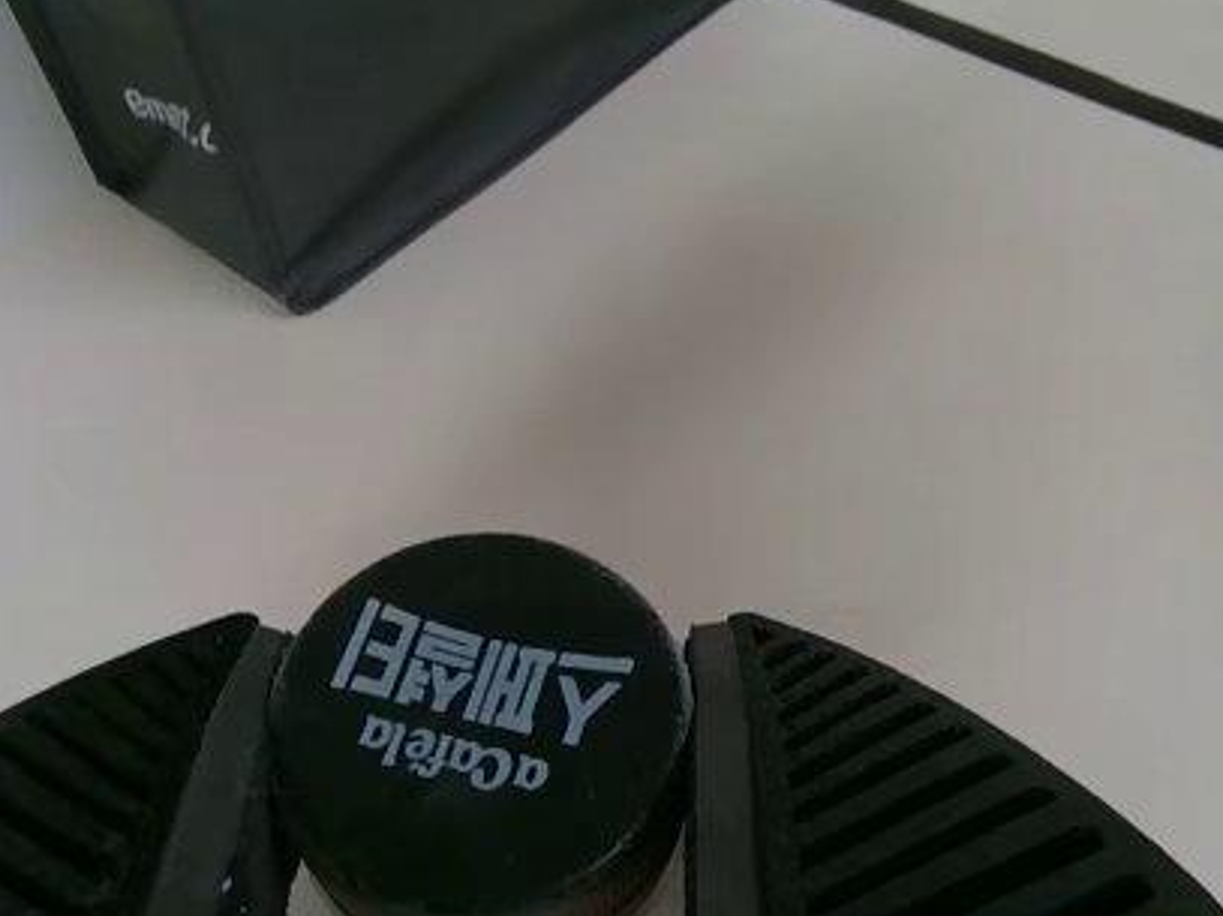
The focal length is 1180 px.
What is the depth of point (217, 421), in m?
0.405
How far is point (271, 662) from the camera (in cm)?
11.6
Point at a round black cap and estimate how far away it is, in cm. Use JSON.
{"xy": [485, 707], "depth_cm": 11.0}
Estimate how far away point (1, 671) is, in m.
0.354
